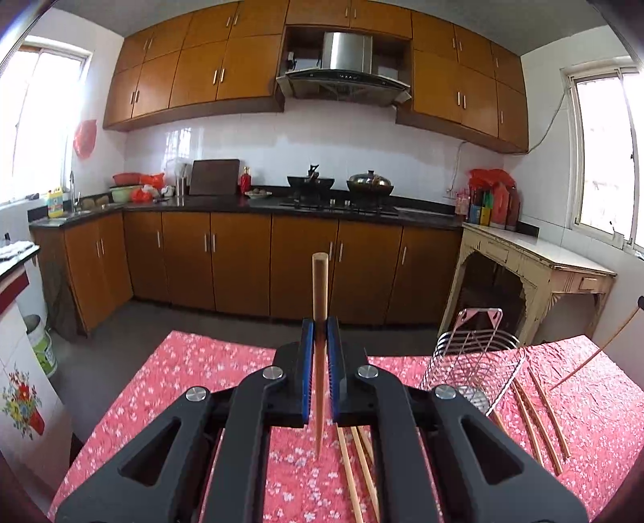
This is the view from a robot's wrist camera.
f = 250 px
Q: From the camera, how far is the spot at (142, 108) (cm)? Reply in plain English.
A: 128 centimetres or so.
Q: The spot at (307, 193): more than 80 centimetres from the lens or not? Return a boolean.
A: true
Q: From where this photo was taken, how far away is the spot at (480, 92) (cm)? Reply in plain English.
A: It's roughly 125 centimetres from the lens.
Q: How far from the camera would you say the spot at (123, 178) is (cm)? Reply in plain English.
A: I'd say 148 centimetres.
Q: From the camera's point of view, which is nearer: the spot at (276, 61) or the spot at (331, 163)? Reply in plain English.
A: The spot at (276, 61), I think.
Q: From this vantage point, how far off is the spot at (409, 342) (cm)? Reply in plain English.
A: It's 149 centimetres away.
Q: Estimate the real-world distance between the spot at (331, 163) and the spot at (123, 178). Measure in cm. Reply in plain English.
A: Straight line: 173 centimetres.
